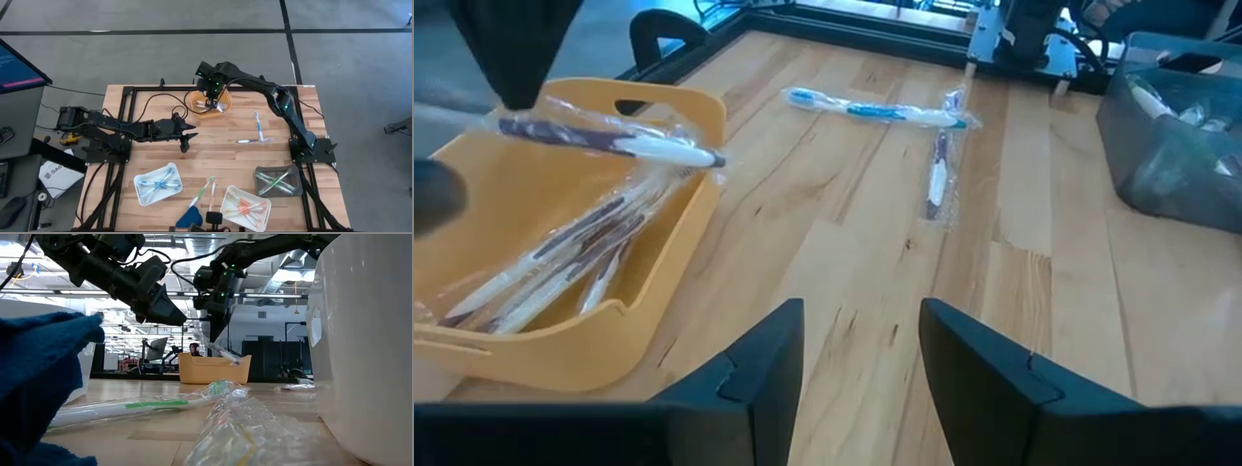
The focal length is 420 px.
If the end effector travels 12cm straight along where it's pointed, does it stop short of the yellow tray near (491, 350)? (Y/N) N.
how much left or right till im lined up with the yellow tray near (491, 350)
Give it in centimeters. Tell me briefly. From here, 15.1cm left.
